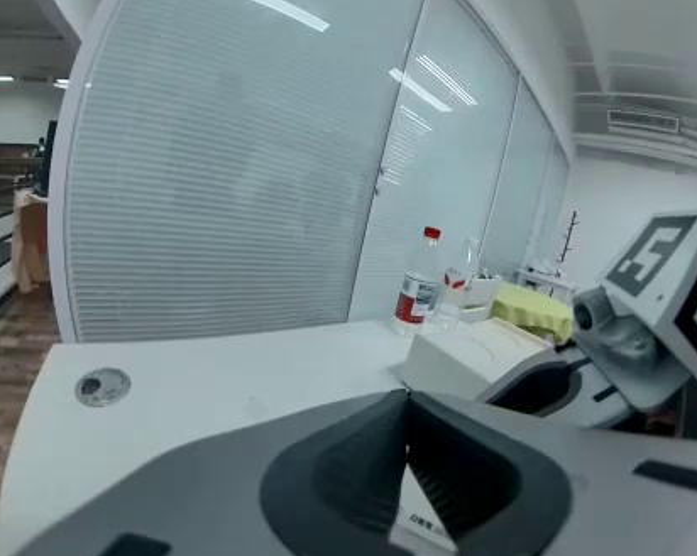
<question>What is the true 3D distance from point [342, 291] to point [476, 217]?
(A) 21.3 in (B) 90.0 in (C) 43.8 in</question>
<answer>C</answer>
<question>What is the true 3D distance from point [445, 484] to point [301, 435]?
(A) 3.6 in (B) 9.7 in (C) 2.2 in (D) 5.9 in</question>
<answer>C</answer>
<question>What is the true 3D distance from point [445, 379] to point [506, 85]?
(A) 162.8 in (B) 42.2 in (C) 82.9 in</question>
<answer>C</answer>
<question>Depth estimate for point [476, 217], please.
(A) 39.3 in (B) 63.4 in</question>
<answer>B</answer>
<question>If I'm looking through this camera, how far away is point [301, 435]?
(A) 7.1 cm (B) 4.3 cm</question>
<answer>A</answer>
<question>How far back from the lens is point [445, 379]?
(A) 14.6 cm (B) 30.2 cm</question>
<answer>B</answer>
